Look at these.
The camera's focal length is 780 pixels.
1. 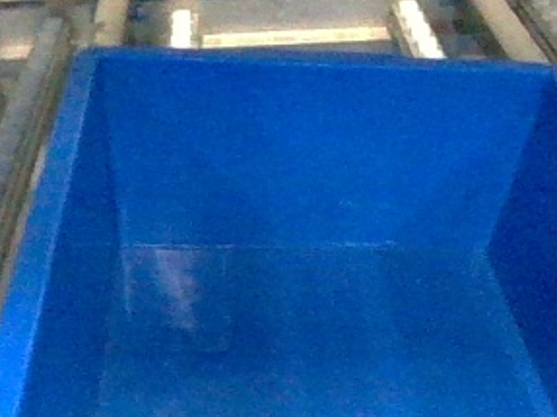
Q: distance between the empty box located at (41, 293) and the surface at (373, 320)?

Around 30.2 cm.

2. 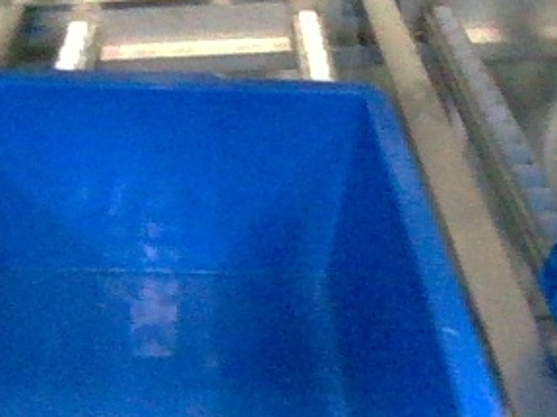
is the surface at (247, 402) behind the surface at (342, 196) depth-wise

No.

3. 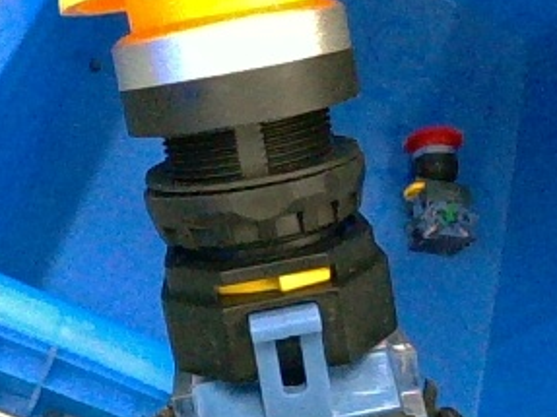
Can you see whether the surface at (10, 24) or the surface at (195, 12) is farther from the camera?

The surface at (10, 24).

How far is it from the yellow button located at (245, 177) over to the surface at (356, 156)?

Around 1.4 cm.

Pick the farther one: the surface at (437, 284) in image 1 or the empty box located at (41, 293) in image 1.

The surface at (437, 284) in image 1.

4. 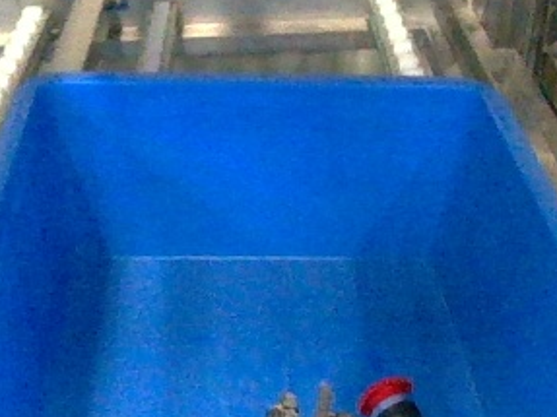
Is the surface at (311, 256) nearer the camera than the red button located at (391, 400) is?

No.

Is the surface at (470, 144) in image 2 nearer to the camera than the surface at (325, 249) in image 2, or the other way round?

The surface at (325, 249) in image 2.

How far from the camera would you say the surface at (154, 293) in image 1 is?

Around 61.6 cm.

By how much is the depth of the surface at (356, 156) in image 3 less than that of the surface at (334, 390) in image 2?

45.6 cm.

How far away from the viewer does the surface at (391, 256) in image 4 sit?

Around 68.4 cm.

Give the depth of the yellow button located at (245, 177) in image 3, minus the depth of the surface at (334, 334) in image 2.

-50.2 cm.

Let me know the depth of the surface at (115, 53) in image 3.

Around 9.0 cm.

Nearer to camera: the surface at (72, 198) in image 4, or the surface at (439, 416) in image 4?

The surface at (439, 416) in image 4.

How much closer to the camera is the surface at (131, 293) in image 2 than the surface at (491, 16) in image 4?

34.0 cm.

